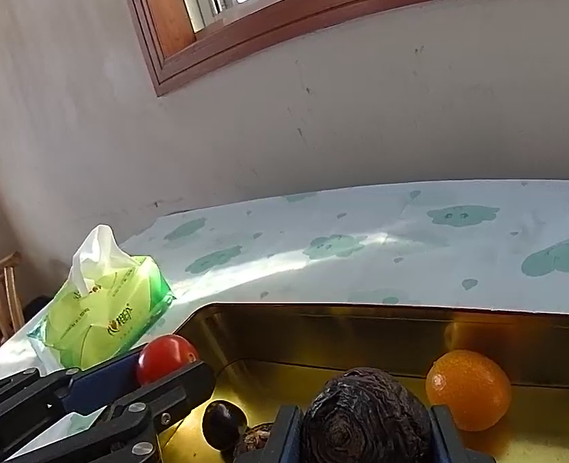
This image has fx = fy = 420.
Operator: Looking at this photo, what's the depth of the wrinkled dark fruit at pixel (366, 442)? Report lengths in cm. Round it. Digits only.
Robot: 9
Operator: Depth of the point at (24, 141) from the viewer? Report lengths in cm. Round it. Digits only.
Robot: 150
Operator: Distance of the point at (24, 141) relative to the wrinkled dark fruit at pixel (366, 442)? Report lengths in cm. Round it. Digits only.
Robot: 185
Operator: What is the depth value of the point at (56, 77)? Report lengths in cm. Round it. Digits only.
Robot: 111
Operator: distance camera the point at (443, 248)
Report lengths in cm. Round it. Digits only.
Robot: 32
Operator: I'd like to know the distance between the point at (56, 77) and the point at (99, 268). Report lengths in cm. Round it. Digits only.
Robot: 108
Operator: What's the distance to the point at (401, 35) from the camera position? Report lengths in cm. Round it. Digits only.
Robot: 51
